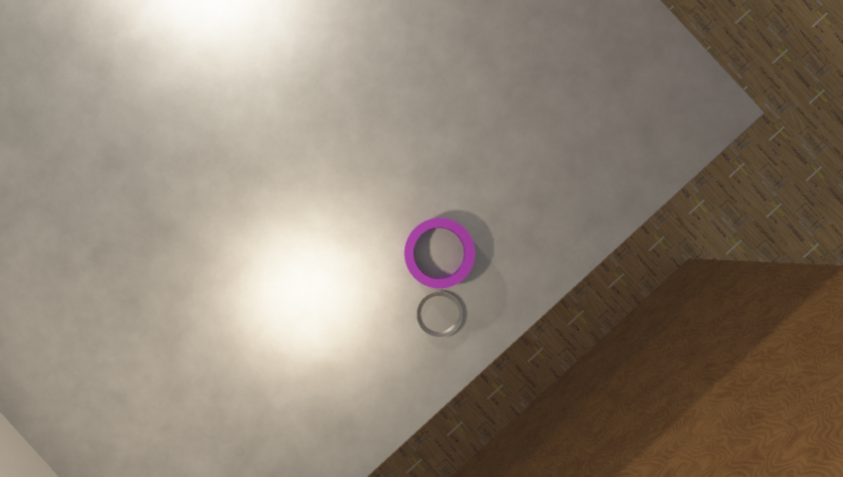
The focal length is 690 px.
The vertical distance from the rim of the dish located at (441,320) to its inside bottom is 1 cm.
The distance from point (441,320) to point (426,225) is 15 cm.
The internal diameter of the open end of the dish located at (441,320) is 7 cm.
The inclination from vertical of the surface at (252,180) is 90°.
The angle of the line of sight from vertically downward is 1°.
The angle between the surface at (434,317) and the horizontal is 0°.
